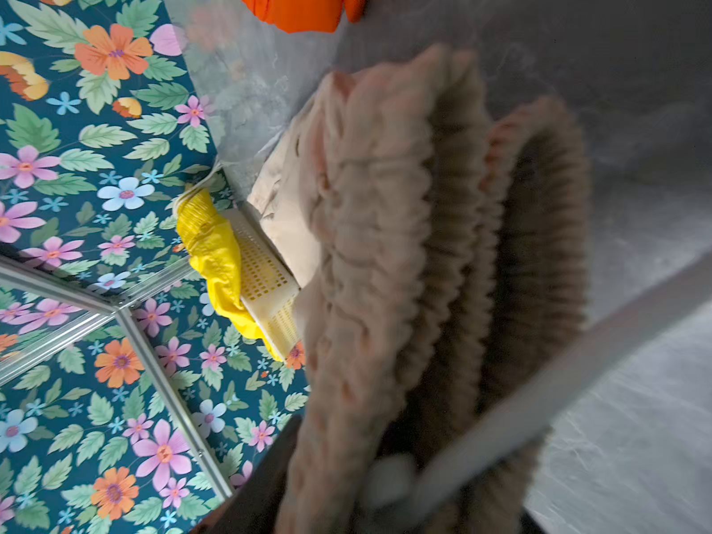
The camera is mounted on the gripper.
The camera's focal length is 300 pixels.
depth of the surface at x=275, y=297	0.60 m.
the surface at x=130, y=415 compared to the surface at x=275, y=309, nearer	The surface at x=275, y=309.
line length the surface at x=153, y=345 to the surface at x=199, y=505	0.40 m.
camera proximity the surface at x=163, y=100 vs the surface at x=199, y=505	The surface at x=163, y=100.
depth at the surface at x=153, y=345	0.87 m.
